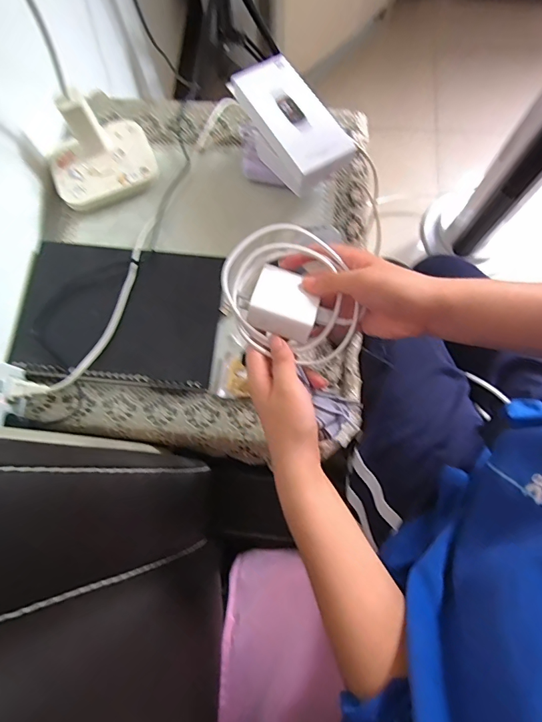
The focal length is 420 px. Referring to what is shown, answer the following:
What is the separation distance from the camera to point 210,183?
0.588m

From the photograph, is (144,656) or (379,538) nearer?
(144,656)

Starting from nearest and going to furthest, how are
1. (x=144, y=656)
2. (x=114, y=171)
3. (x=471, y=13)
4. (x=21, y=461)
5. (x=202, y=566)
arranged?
(x=21, y=461) → (x=144, y=656) → (x=202, y=566) → (x=114, y=171) → (x=471, y=13)

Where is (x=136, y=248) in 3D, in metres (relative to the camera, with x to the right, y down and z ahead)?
(-0.180, -0.151, 0.560)

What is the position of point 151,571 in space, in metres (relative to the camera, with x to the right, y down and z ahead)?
(-0.107, 0.188, 0.372)

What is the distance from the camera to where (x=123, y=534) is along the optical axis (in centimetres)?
39.2

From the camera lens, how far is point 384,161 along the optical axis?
3.539 feet

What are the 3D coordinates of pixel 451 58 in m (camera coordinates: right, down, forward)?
(0.526, -0.881, 1.215)

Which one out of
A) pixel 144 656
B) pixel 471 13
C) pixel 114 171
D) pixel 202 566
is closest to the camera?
pixel 144 656

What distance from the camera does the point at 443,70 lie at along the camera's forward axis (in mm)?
1224

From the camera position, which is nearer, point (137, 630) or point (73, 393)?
point (137, 630)

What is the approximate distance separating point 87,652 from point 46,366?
335mm

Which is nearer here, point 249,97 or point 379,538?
point 379,538

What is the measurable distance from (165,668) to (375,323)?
0.344 meters

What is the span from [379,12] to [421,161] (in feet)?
1.633

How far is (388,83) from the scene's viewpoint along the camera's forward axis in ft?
4.240

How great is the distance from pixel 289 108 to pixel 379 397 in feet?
1.209

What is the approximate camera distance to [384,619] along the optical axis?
305mm

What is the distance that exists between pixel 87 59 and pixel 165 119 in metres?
0.216

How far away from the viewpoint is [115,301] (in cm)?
53.6

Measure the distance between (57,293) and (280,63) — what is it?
40.4 cm

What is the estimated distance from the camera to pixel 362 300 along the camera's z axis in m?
0.342

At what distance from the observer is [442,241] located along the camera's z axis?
105.0 cm
